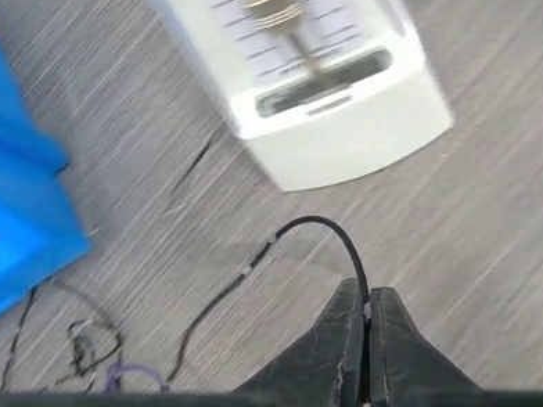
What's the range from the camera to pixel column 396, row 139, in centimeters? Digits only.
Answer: 26.8
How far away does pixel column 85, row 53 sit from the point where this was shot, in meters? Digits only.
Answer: 0.362
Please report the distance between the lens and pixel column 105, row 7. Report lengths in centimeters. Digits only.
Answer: 36.4
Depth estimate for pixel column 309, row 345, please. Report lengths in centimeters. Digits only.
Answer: 10.2
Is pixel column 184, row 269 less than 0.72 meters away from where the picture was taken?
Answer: yes
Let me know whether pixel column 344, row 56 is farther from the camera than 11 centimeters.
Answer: yes
